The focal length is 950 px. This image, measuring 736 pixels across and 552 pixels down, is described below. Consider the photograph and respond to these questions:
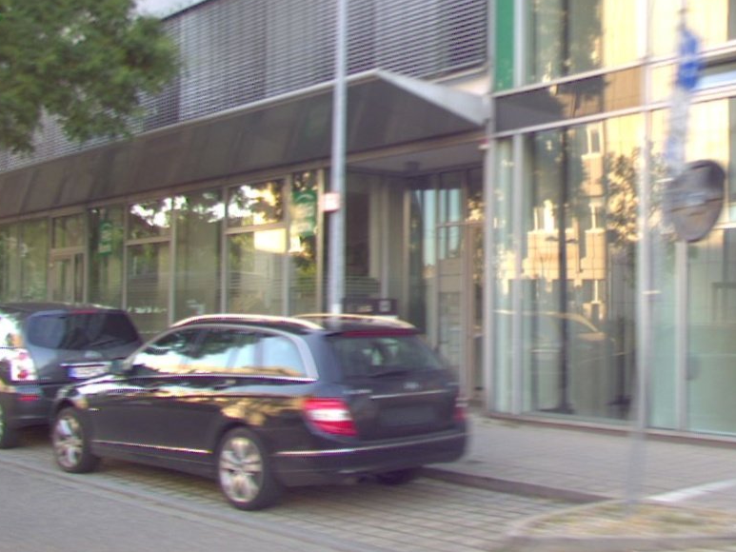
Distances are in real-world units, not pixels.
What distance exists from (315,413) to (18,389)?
18.0 ft

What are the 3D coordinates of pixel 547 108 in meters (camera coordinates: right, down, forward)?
(2.16, -1.96, 11.25)

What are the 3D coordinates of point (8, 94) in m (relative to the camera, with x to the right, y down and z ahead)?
(-4.37, -2.16, 12.42)

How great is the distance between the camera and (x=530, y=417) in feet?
38.3

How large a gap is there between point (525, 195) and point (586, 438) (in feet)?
10.3

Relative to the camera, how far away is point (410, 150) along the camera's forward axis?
13091mm

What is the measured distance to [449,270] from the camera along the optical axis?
14.7 meters

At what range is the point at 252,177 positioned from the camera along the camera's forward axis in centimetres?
1616

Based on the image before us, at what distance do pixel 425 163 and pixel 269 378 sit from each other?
7746mm

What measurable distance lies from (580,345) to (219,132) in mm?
5912

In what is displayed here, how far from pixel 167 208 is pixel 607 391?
31.8 feet

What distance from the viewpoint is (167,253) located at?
19.0 metres

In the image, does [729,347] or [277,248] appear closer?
[729,347]

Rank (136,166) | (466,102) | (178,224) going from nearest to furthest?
(466,102) → (136,166) → (178,224)

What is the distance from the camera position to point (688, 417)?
34.3 feet

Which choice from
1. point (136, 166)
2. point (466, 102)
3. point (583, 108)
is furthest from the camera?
point (136, 166)

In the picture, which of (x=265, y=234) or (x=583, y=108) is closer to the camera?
(x=583, y=108)

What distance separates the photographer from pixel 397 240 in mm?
15698

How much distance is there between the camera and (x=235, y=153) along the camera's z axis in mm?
15039

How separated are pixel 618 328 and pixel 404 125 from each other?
415 cm

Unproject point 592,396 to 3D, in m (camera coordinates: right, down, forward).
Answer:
(3.14, 1.63, 12.96)

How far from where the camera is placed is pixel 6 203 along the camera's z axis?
71.7 ft

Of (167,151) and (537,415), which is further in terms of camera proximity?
(167,151)
